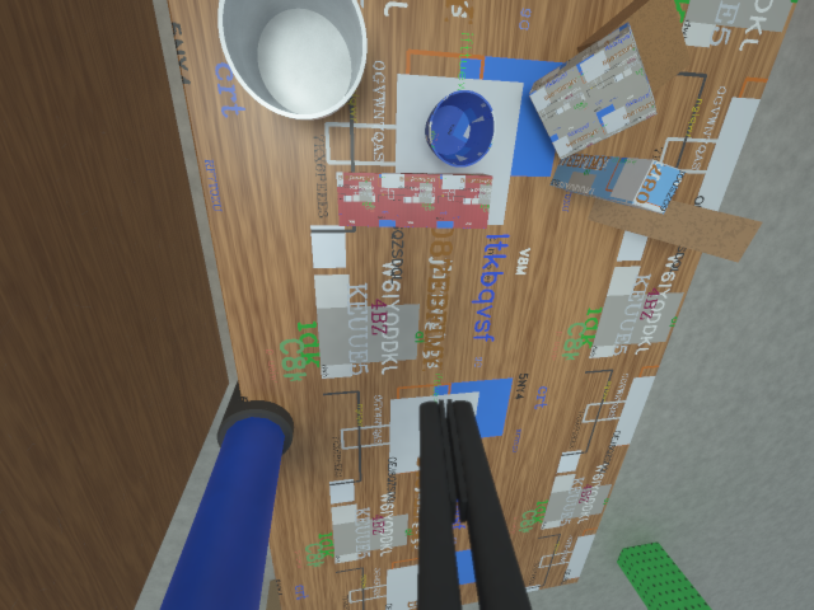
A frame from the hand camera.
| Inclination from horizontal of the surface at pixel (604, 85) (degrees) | 39 |
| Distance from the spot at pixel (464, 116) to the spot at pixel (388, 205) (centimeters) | 11.4 |
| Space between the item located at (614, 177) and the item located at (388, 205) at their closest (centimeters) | 7.9 |
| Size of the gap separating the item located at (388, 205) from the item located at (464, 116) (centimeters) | 1.4 |
